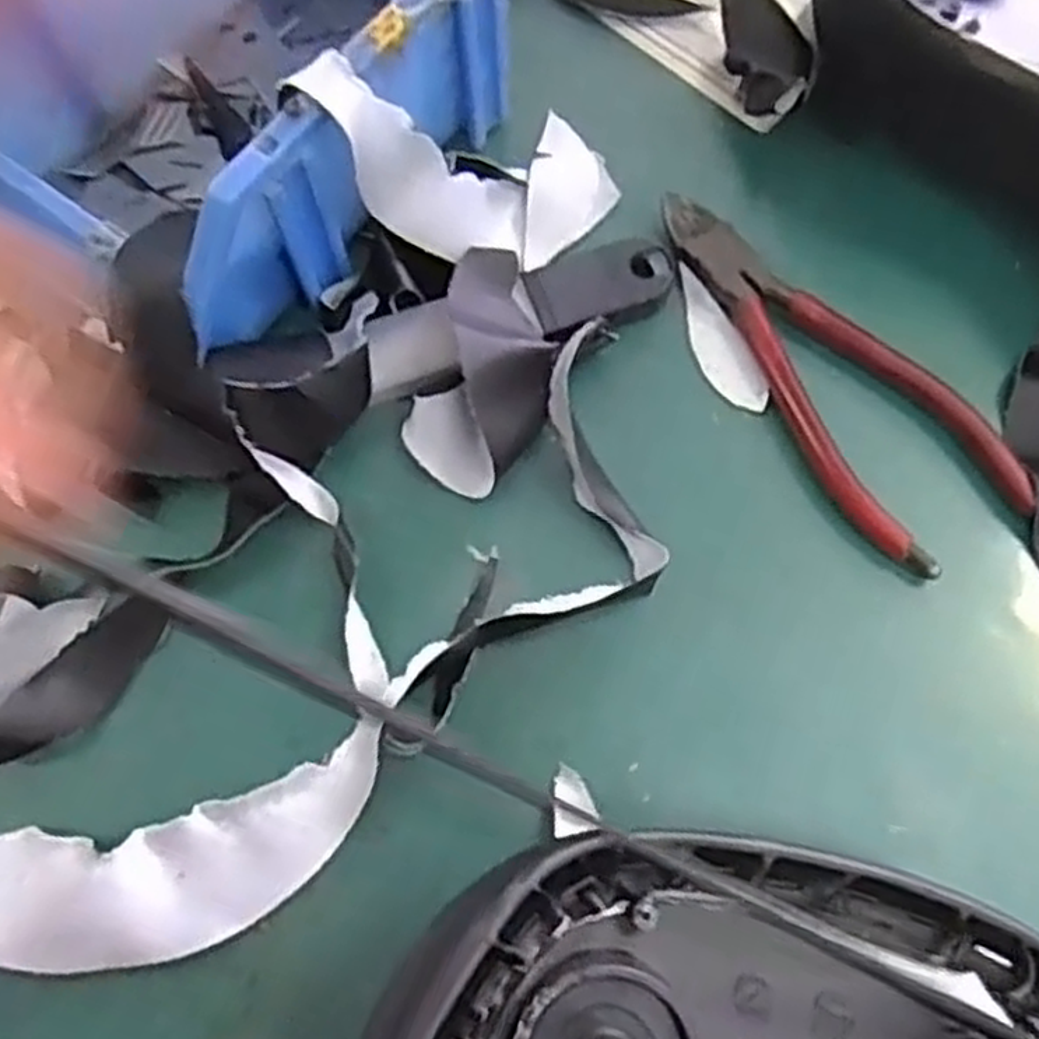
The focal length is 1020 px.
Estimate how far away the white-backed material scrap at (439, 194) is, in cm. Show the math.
Endpoints: (285, 85), (613, 180)
Physical size ≈ 11.1 cm
Apparent size = √((613 − 285)² + (180 − 85)²) = 341 px
Distance = focal length × physical size / apparent size = 1020 × 11.1 / 341 = 33.2 cm
